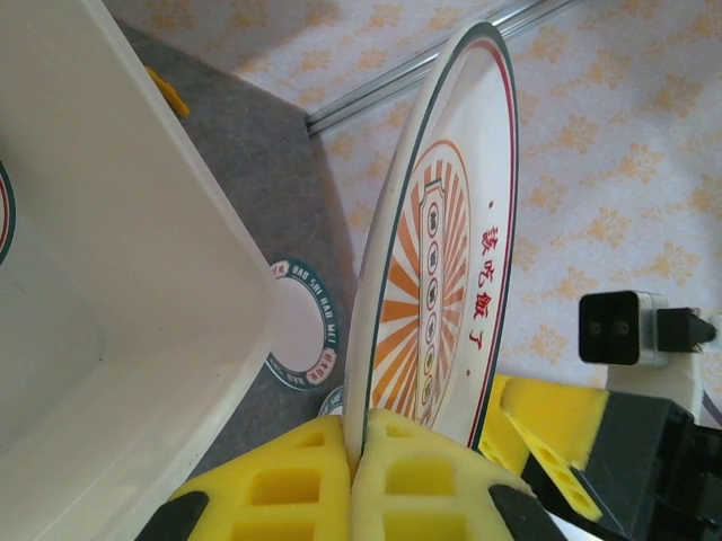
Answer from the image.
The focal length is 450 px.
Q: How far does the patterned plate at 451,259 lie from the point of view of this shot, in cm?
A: The patterned plate at 451,259 sits about 16.8 centimetres away.
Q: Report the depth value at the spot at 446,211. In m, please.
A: Close to 0.156 metres.
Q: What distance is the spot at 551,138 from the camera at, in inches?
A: Estimated at 25.8 inches.
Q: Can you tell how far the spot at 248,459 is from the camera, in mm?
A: Maybe 71 millimetres.
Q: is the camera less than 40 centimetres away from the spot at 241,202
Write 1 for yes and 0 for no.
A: 0
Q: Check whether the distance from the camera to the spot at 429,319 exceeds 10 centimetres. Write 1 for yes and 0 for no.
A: 1
